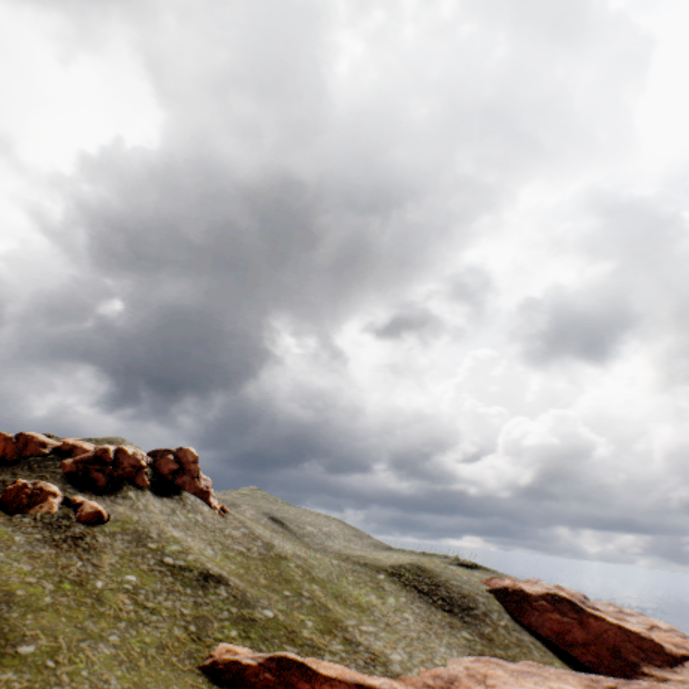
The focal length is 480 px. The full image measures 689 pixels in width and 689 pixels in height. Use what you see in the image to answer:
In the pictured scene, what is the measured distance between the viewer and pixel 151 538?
54129 millimetres

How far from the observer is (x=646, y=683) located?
52729mm

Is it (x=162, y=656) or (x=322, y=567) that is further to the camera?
(x=322, y=567)

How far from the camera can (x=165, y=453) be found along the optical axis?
73.7m

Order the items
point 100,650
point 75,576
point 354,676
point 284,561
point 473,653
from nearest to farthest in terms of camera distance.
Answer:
point 100,650
point 354,676
point 75,576
point 473,653
point 284,561

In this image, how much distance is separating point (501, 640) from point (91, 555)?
2001 inches

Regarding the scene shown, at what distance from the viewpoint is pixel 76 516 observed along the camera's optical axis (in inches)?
2035

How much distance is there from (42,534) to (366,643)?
36398mm

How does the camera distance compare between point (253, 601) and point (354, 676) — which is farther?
point (253, 601)

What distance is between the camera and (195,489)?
241ft

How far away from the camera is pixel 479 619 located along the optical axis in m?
62.9

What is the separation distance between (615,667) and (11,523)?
76.5 m

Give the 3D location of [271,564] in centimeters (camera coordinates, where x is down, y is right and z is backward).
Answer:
(2974, -989, -6122)

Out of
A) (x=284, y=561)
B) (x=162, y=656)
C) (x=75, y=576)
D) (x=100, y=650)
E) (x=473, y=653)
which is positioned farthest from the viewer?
(x=284, y=561)

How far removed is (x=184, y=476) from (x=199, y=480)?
324 cm

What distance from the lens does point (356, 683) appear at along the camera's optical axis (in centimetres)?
3842

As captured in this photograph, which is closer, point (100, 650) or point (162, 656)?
point (100, 650)

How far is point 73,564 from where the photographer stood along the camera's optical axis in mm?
44642

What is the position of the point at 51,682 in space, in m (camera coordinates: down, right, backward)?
(22.69, -19.53, -29.26)

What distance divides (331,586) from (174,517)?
23.2 metres

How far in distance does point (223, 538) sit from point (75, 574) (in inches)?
895

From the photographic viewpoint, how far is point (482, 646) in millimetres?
57321

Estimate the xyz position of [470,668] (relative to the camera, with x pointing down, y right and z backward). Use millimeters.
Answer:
(34779, 13147, -49239)
